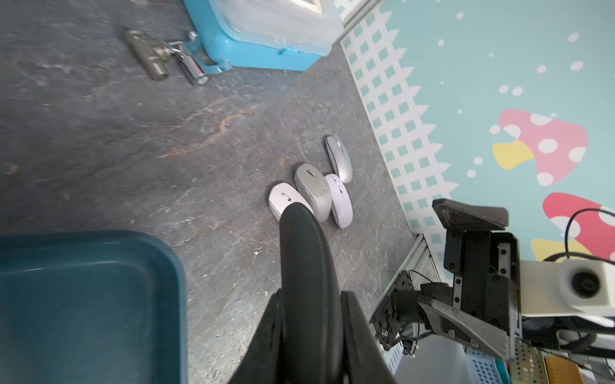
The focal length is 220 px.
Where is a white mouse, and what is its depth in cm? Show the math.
Pixel: (342, 207)
Opposite edges: (334, 174), (345, 227)
Size in pixels = sqrt((345 - 334)^2 + (227 - 174)^2) = 54 px
True size: about 10.8 cm
Distance = focal length * true size / size in pixels = 220 * 10.8 / 54 = 44.0 cm
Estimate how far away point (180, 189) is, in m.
0.268
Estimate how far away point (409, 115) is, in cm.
69.0
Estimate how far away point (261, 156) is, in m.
0.368
